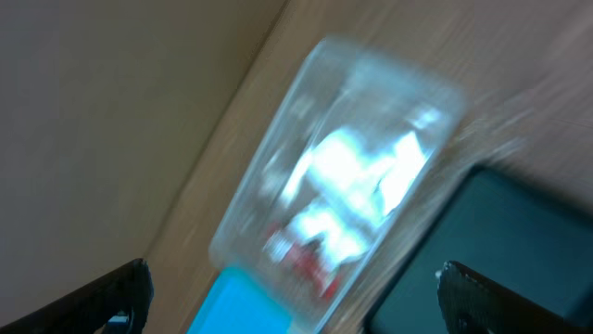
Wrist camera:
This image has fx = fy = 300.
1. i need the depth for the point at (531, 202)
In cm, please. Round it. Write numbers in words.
thirty-three centimetres
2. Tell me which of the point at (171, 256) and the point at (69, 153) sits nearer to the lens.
the point at (69, 153)
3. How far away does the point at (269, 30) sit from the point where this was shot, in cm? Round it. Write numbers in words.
fifty-two centimetres
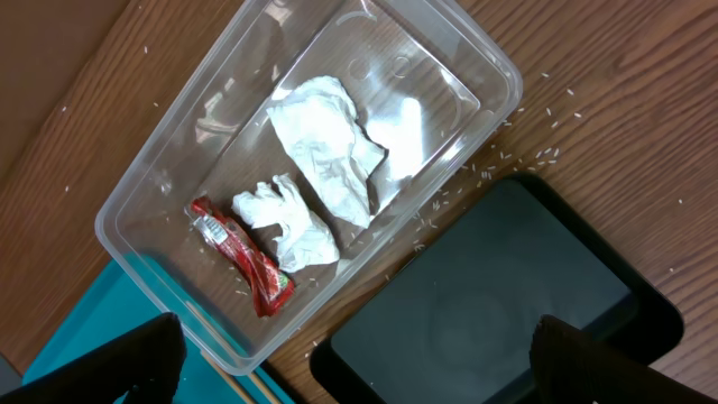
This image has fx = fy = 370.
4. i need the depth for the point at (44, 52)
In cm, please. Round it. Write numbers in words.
thirty-six centimetres
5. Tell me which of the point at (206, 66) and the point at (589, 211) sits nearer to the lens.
the point at (206, 66)
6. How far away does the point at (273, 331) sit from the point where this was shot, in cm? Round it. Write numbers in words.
thirty-nine centimetres
